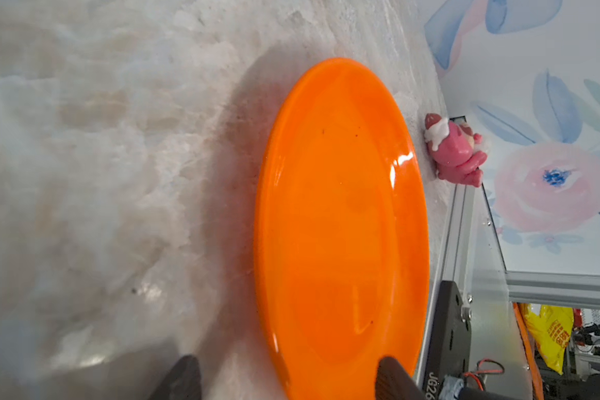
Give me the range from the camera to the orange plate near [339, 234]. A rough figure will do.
Approximately 164mm

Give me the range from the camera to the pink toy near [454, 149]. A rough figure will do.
Approximately 276mm

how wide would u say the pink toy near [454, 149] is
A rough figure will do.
Approximately 53mm

